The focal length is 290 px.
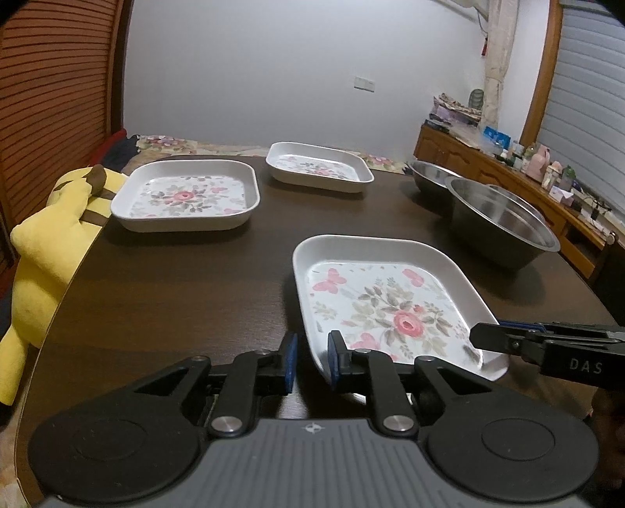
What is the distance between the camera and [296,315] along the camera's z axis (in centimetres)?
19.5

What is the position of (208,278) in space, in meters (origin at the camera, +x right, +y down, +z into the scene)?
(-0.081, 0.004, 0.207)

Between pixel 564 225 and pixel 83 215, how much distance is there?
172.9 cm

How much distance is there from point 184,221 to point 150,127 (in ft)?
7.08

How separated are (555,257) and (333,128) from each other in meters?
2.03

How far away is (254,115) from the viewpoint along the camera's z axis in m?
1.89

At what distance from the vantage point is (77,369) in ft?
0.39

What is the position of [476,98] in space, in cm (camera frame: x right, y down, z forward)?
(137.6, -149.6, 189.6)

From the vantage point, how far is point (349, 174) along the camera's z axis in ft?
1.41

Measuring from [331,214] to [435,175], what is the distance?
0.26 metres

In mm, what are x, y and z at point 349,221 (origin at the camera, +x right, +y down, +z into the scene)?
(36, -56, 317)

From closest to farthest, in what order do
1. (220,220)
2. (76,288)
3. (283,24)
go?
1. (76,288)
2. (220,220)
3. (283,24)

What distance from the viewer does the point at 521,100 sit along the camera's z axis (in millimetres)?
1472

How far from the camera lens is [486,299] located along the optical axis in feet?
0.84

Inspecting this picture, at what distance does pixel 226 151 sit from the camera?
1.28 meters

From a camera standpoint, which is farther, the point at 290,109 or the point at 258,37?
the point at 290,109

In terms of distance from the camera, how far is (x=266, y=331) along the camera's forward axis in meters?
0.18

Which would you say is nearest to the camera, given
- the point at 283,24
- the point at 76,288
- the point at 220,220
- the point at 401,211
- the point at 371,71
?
the point at 76,288

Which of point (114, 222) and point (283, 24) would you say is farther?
point (283, 24)

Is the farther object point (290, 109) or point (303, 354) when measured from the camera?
point (290, 109)

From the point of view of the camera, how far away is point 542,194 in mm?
1143

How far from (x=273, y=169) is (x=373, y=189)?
152 mm

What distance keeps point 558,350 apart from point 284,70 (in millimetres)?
2217
